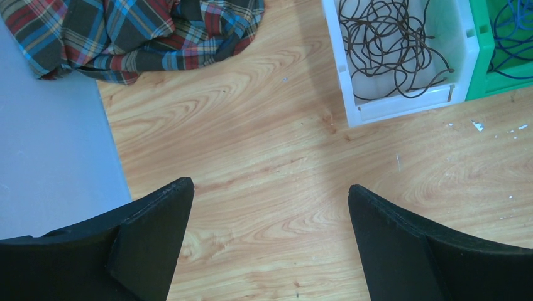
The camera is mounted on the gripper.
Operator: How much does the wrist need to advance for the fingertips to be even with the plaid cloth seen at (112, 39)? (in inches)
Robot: approximately 11 in
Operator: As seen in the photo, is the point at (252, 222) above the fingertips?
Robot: no
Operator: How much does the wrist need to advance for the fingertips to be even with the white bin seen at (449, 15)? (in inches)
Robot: approximately 7 in
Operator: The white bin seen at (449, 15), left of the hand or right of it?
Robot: right
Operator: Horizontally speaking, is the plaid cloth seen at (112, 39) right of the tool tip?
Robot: no
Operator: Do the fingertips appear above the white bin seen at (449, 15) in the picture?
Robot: no
